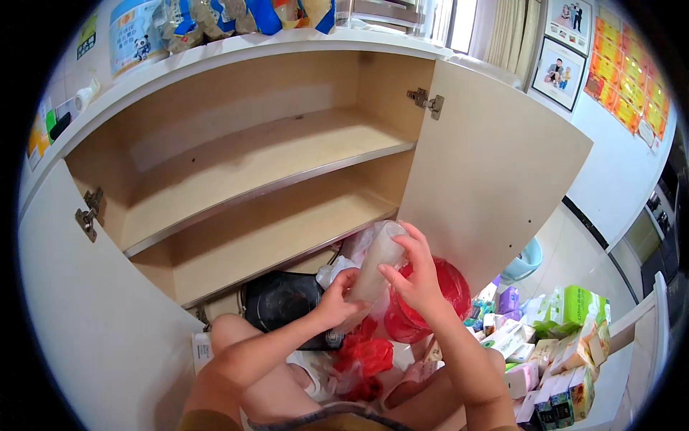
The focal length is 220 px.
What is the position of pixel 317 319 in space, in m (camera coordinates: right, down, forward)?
(-0.070, 0.170, 0.366)

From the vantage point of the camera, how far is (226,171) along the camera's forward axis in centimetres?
40.1

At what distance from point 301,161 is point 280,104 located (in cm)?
26.7

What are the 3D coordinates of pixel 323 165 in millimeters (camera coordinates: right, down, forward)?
(-68, -118, 436)

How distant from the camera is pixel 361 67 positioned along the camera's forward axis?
583 mm

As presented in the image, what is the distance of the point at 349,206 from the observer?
0.707m

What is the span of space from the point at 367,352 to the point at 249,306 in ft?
1.327

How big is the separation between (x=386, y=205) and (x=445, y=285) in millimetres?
324

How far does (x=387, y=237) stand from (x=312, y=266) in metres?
0.545

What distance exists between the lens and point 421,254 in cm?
29.9

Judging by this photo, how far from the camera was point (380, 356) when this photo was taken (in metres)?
0.609

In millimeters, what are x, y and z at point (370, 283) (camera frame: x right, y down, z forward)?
(24, 102, 374)

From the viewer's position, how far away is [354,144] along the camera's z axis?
1.615 ft

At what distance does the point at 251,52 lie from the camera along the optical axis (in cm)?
21.6

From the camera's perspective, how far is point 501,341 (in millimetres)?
496

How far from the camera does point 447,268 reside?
644 mm

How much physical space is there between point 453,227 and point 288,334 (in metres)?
0.488
